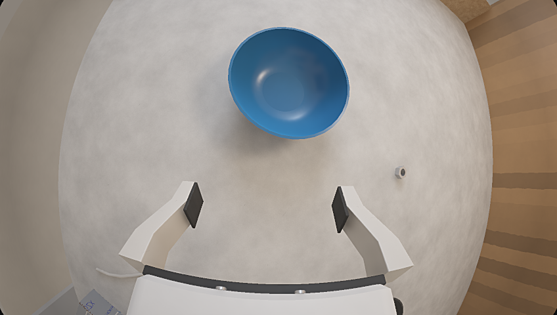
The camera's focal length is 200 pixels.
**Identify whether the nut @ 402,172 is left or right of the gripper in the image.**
right

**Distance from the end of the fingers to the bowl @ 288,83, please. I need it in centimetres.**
17.3 centimetres

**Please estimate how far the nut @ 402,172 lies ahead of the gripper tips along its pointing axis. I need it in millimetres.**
122 millimetres

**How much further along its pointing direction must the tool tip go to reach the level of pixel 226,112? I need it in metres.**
0.130 metres

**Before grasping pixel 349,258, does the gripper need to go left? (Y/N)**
N

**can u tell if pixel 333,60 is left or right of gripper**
right

